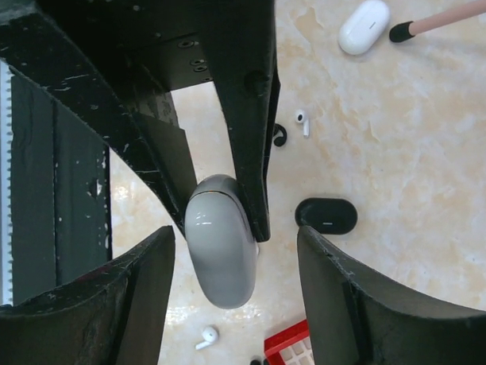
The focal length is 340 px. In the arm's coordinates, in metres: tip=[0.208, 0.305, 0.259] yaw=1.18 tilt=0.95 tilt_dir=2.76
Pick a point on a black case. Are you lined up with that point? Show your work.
Black case: at (327, 216)
Where the gripper would land if it went straight down: (236, 233)
Gap right in the picture: about 0.090 m
Gap up in the picture: about 0.005 m
Picture right, in the arm's axes = (cos(yaw), sin(yaw)) = (cos(1.18), sin(1.18)) = (0.381, 0.925)
Picture up, in the arm's axes = (-sin(yaw), cos(yaw)) = (-0.925, 0.381)
Move = gap right * picture right + gap up * picture up = 0.090 * (0.381, 0.925) + 0.005 * (-0.925, 0.381) = (0.030, 0.085) m
Target = tip + move = (0.208, 0.305) + (0.030, 0.085) = (0.238, 0.390) m
Length of the move = sqrt(0.030^2 + 0.085^2) = 0.090 m
Lined up (within 0.02 m)? 0.090 >= 0.02, so no
